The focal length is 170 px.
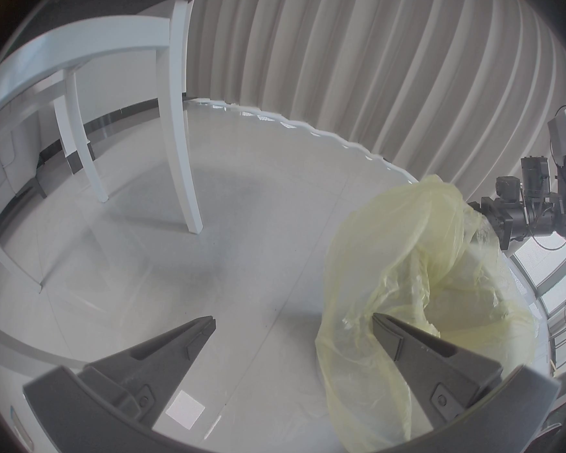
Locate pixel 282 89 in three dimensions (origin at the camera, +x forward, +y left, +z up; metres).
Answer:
(1.079, 0.011, 1.045)

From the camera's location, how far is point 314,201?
0.548 m

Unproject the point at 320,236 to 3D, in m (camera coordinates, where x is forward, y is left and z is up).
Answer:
(0.444, -0.100, -0.028)

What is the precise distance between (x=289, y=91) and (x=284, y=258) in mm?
1263

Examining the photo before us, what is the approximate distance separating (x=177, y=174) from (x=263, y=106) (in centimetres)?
126.5

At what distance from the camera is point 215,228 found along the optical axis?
39.7 centimetres

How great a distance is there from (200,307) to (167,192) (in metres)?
0.370

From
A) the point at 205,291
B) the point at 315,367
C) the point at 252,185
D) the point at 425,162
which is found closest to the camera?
the point at 315,367

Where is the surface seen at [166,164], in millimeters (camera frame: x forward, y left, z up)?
(547, 446, 242)

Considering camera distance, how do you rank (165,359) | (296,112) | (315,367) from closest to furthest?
1. (165,359)
2. (315,367)
3. (296,112)

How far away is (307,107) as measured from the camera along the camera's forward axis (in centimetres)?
109.4

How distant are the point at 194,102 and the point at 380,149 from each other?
1785 mm

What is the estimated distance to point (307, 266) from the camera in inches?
14.79

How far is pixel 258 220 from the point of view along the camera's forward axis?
1.442 feet

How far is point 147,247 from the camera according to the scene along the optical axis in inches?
12.63

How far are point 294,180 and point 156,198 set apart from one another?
462 millimetres

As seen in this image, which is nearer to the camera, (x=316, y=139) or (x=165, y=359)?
(x=165, y=359)

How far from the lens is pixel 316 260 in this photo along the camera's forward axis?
39.0 centimetres

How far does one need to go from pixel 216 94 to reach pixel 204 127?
30.91 inches

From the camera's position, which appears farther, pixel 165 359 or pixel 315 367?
pixel 315 367

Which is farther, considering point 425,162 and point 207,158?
point 425,162

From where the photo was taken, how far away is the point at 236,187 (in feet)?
1.702

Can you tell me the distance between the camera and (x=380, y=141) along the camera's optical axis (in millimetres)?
971
